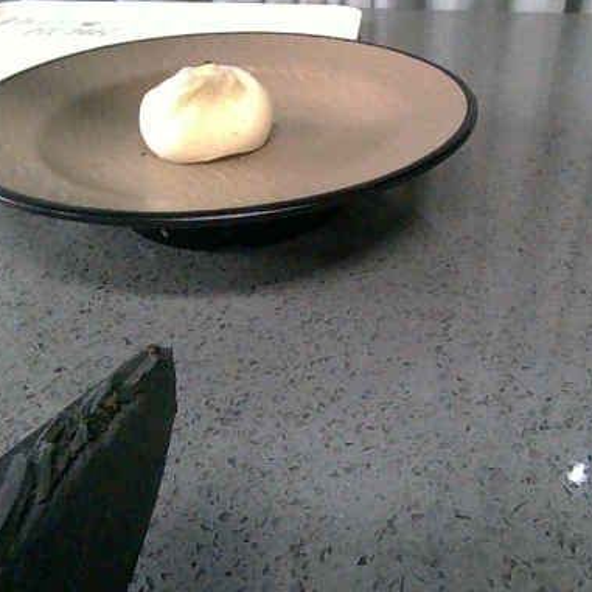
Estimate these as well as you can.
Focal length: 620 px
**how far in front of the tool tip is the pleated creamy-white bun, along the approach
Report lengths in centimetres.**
About 17.9 cm, forward only.

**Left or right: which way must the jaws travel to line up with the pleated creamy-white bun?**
left

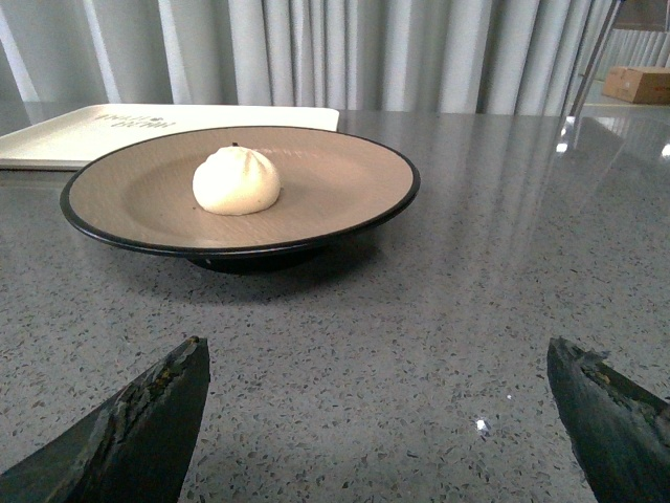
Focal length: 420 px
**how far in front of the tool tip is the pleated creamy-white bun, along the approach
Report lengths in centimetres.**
About 17.7 cm, forward only.

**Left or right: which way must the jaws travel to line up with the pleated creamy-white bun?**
left

